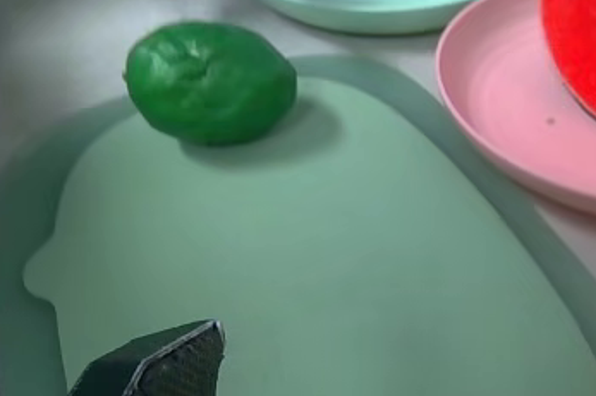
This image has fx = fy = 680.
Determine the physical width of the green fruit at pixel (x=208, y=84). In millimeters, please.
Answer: 50
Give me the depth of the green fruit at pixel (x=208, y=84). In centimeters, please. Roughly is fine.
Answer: 28
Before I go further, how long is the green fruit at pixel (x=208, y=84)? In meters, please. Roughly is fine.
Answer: 0.07
